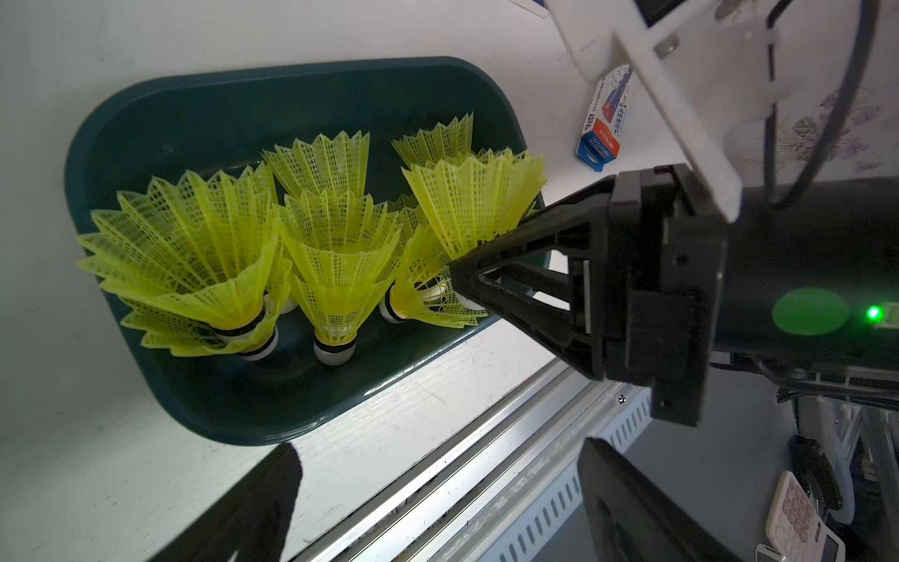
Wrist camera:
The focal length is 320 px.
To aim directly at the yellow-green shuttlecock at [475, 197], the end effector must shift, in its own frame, up.
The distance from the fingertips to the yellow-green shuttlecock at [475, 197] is 10.8 centimetres.
